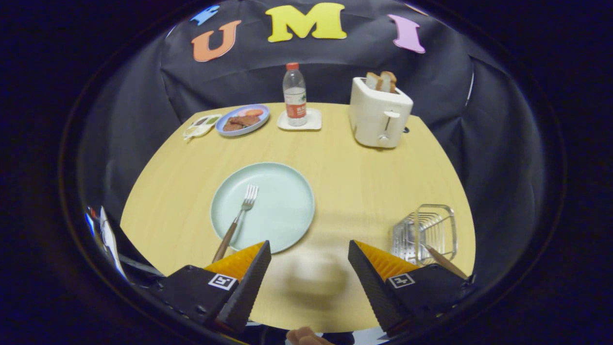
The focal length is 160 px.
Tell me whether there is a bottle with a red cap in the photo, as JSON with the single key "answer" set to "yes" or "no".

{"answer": "yes"}

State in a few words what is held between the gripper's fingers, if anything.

Nothing between the fingers

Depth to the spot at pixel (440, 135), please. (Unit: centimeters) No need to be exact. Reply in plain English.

It's roughly 65 centimetres from the lens.

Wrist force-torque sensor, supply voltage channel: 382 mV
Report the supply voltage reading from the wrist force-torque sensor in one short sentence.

The supply voltage reading is 382 mV.

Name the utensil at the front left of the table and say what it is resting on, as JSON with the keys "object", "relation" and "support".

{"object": "fork", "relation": "on", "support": "pale green plate"}

